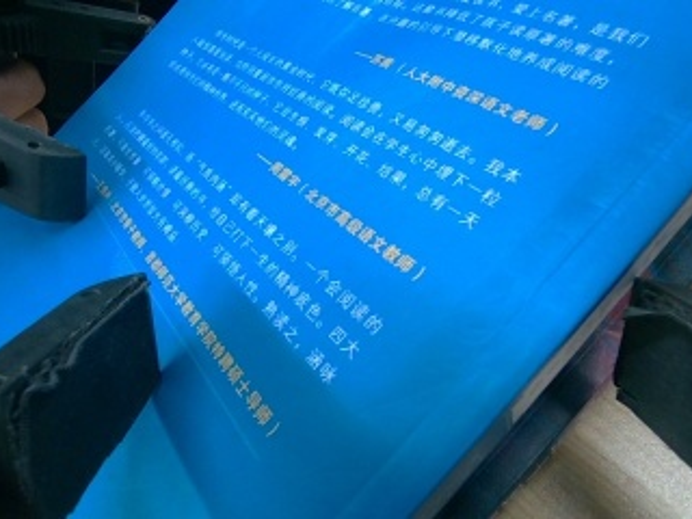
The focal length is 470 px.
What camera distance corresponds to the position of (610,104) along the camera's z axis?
84 millimetres

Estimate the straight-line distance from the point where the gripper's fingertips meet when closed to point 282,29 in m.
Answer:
0.075

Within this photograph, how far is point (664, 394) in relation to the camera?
0.234ft

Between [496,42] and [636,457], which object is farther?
[636,457]

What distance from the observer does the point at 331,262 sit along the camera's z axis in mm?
86

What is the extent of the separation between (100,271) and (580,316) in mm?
97

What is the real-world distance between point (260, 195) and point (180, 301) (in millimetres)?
27

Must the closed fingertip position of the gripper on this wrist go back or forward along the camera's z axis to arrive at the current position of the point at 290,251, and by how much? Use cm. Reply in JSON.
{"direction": "back", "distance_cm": 2.0}

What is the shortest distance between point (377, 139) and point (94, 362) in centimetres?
6.0

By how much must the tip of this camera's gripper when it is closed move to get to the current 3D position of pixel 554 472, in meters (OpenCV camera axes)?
(0.057, 0.060, 0.033)

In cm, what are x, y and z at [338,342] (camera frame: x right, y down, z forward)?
(-0.1, 1.3, 7.3)

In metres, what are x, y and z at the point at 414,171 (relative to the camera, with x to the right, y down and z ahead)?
(0.012, -0.015, 0.083)

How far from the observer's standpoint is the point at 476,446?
62 mm

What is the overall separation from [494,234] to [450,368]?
2.5 centimetres

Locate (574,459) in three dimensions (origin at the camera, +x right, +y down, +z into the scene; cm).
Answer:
(7.1, 6.2, 14.5)

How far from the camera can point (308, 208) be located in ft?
0.288

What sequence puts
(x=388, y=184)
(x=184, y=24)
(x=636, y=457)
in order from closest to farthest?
(x=388, y=184) → (x=636, y=457) → (x=184, y=24)

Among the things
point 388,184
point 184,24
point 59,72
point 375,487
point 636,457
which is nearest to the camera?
point 375,487

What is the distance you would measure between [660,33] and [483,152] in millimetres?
39

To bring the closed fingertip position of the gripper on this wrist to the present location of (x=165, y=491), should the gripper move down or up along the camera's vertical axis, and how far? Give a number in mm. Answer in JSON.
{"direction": "down", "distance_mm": 30}

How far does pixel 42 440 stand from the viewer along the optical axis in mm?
55

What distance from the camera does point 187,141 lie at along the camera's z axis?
0.115m

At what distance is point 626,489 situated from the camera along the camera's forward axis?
0.137 m

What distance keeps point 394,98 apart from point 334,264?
0.035 meters

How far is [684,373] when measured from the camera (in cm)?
6.7

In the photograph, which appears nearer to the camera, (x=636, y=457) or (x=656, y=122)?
(x=656, y=122)

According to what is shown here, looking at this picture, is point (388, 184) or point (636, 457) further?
point (636, 457)
